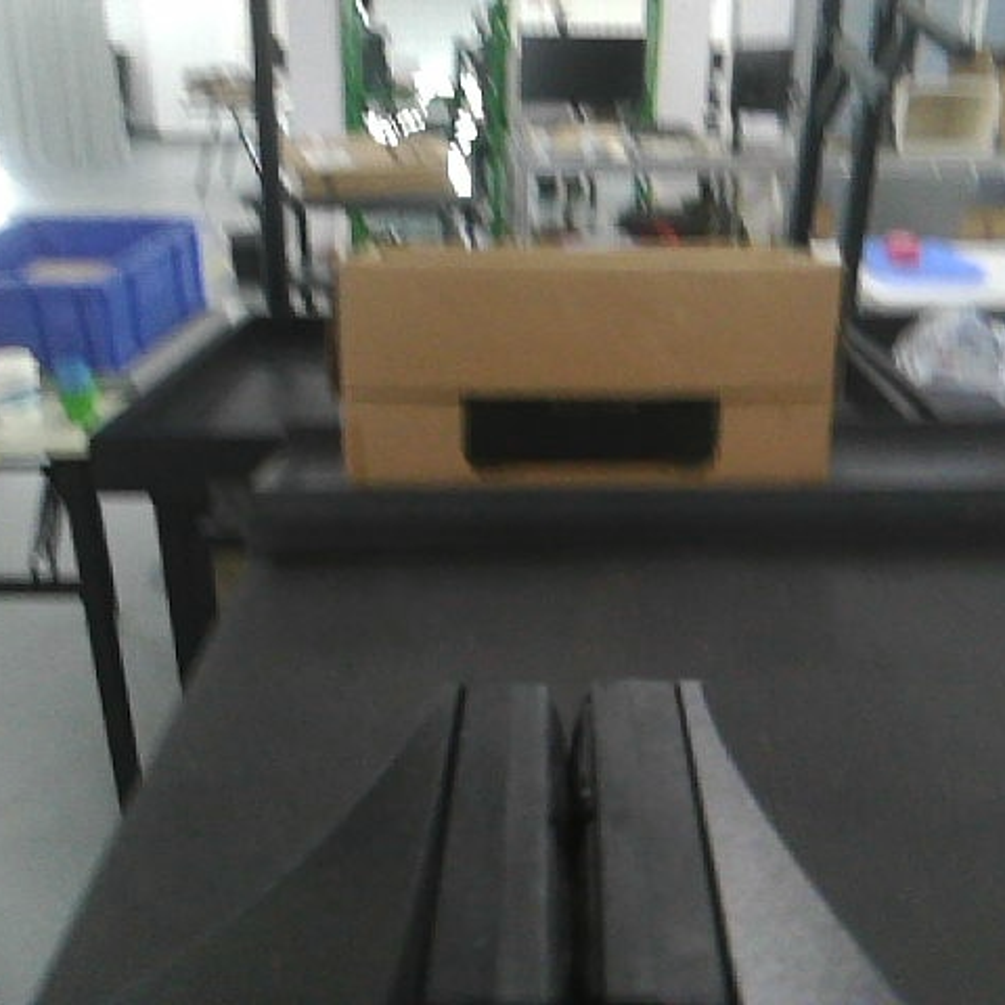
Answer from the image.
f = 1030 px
### Quick question, how long is the cardboard box seen at <553, 336>?
A) 280mm
B) 442mm
C) 698mm
B

### will need to grip the cardboard box seen at <553, 336>, how wide is it
A) 1005mm
B) 99mm
C) 214mm
D) 464mm
C

### Need depth of the cardboard box seen at <553, 336> from the camera.
A) 932mm
B) 1506mm
A

